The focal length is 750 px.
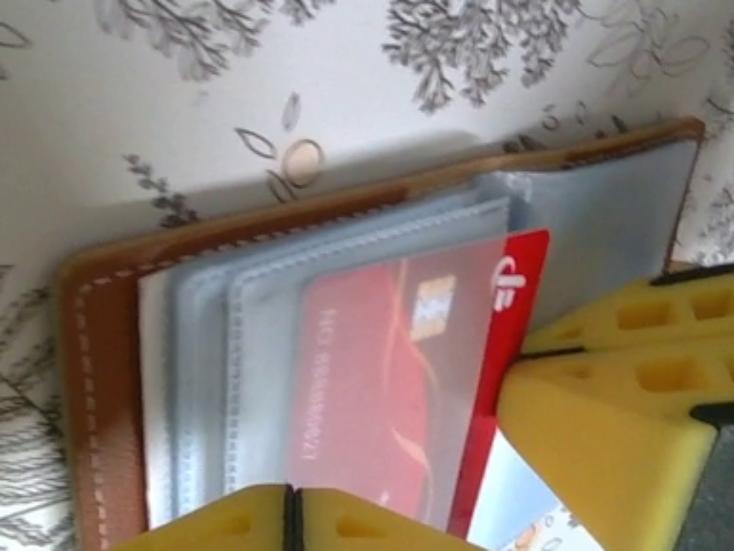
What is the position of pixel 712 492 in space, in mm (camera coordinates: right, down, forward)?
(52, 33, 120)

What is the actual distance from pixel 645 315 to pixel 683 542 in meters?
0.045

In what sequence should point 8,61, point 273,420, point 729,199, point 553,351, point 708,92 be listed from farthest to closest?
point 729,199
point 708,92
point 553,351
point 273,420
point 8,61

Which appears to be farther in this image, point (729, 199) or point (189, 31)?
point (729, 199)

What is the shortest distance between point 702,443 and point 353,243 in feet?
0.196

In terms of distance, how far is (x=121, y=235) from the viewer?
0.092 metres

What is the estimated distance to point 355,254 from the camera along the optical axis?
0.107 metres

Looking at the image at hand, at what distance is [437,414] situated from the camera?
13.8 centimetres

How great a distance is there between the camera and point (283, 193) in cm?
10.8

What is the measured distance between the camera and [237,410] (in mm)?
103

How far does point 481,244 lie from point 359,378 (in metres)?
0.030

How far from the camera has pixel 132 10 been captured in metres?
0.081

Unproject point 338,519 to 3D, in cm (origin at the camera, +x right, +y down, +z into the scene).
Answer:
(-0.3, 2.7, 8.2)

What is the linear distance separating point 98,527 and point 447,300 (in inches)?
2.53

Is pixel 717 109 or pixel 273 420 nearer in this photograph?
pixel 273 420

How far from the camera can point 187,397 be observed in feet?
0.322

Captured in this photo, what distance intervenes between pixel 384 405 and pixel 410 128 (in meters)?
0.046

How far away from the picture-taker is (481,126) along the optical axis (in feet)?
0.440

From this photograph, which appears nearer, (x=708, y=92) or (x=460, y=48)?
(x=460, y=48)

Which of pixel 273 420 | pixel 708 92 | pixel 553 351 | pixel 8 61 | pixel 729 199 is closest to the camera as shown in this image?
pixel 8 61

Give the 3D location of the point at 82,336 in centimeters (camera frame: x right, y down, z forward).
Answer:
(-3.5, 0.7, 8.8)

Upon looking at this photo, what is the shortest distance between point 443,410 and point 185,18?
0.084 meters

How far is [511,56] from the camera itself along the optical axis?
5.20 inches
